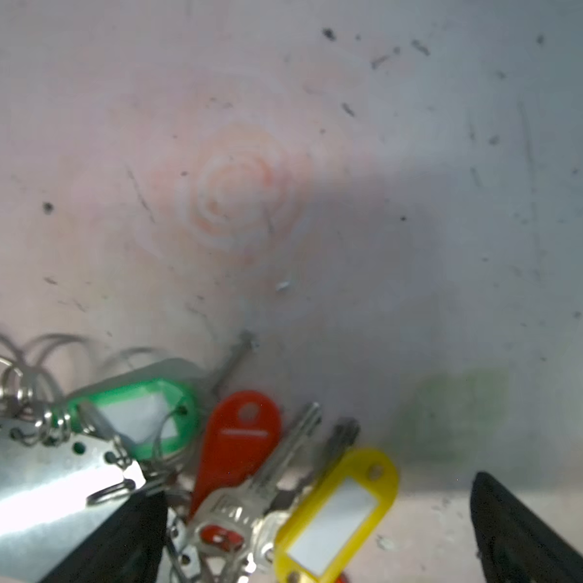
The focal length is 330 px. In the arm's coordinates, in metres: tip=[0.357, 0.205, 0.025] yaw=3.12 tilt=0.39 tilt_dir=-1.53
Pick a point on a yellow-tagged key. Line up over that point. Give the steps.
Yellow-tagged key: at (336, 516)
Where the gripper would land: (312, 469)
Error right in the image ~ 0.007 m
Error up in the image ~ -0.012 m
Image right, in the arm's axes = (cos(yaw), sin(yaw)) = (cos(3.12), sin(3.12)) = (-1.000, 0.022)
Image up, in the arm's axes = (-sin(yaw), cos(yaw)) = (-0.022, -1.000)
Move = error right * image right + error up * image up = 0.007 * (-1.000, 0.022) + (-0.012) * (-0.022, -1.000) = (-0.007, 0.012) m
Target = tip + move = (0.357, 0.205) + (-0.007, 0.012) = (0.350, 0.217) m
Length of the move = sqrt((-0.007)**2 + 0.012**2) = 0.014 m
Lined up before the move (within 0.02 m)? 0.014 < 0.02, so yes
